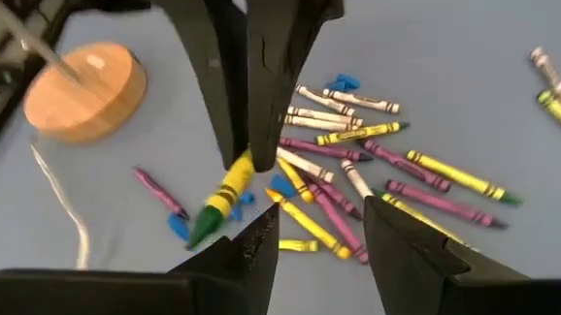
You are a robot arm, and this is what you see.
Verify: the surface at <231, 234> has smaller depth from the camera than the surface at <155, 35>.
yes
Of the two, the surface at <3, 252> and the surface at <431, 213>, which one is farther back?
the surface at <3, 252>
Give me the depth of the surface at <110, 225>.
12 in
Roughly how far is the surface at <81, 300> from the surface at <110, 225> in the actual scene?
12 in
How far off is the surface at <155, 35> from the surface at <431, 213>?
17 in
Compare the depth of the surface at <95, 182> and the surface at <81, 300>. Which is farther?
the surface at <95, 182>
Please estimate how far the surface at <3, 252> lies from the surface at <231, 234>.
10 in
